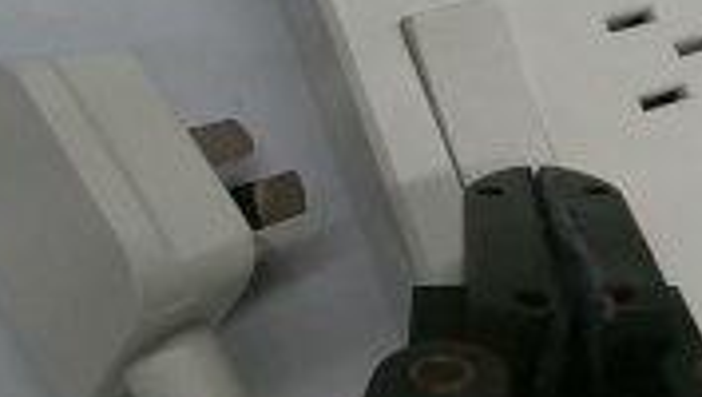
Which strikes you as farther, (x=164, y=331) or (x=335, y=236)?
(x=335, y=236)

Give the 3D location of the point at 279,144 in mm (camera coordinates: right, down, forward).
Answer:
(-11, -8, 138)

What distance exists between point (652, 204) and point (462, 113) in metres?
0.029

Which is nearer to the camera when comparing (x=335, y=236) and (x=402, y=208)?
(x=402, y=208)

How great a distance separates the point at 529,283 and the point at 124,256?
42mm

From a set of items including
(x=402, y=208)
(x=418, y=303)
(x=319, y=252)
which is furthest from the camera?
(x=319, y=252)

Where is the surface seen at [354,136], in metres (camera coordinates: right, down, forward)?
(0.001, -0.009, 0.122)

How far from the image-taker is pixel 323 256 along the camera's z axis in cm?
13.3

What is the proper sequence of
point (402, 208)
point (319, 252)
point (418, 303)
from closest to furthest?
point (418, 303) → point (402, 208) → point (319, 252)

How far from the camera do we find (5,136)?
0.340ft

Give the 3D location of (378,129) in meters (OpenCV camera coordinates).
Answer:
(0.004, -0.009, 0.114)

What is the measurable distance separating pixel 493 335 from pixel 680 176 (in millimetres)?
53

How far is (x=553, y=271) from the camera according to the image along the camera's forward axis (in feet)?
0.269

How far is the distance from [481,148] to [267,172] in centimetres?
3.8

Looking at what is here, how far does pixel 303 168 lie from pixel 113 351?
47mm

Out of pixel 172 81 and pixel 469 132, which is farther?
pixel 172 81

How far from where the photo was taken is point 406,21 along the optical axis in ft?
0.386

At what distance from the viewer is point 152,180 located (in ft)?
0.323

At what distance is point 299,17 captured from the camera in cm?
13.4

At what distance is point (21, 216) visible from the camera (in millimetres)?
106

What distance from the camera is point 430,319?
0.084 meters

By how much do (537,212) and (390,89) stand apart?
3.2cm

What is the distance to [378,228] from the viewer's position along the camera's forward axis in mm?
124
